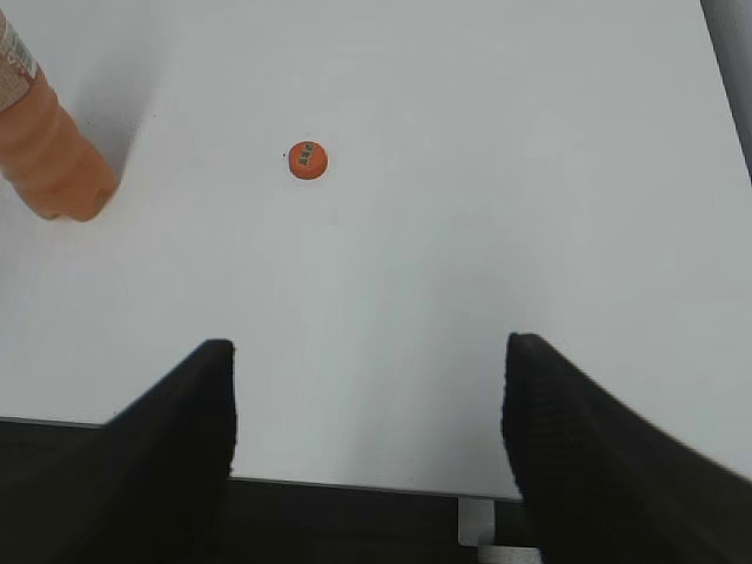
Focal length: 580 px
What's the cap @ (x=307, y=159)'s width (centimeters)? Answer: 2.9 centimeters
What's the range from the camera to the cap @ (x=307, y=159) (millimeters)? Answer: 438 millimeters
